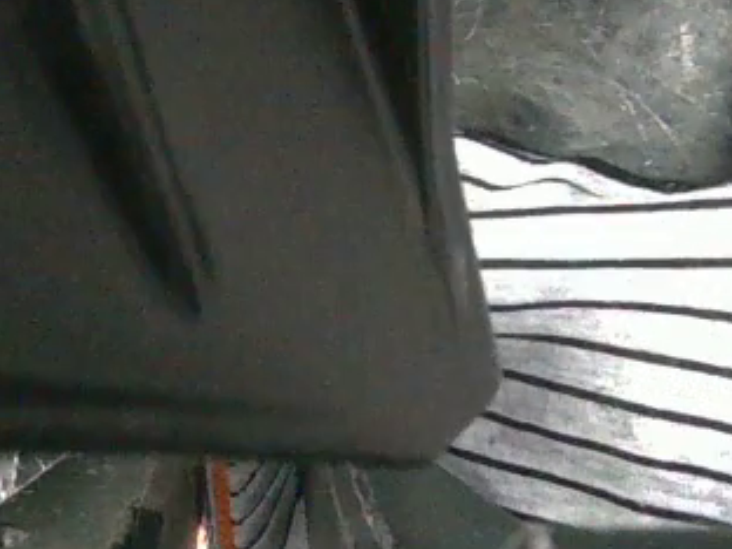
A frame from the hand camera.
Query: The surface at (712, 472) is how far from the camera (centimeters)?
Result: 12.1
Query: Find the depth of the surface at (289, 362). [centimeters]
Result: 7.0
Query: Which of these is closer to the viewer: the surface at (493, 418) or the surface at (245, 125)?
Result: surface at (245, 125)
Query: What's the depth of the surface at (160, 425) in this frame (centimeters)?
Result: 6.2
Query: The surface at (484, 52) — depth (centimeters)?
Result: 12.5
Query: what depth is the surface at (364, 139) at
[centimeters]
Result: 7.0
